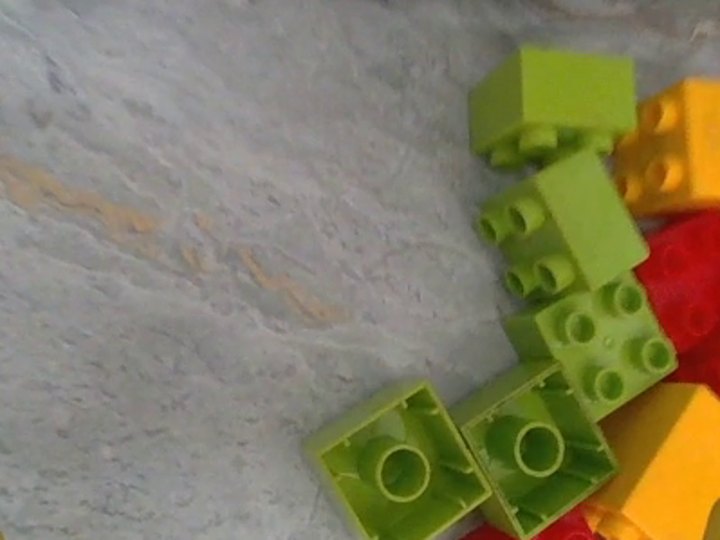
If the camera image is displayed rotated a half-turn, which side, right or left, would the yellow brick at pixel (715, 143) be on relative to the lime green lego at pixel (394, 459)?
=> left
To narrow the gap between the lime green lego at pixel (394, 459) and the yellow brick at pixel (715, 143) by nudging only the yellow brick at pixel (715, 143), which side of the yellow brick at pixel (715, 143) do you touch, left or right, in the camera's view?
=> right
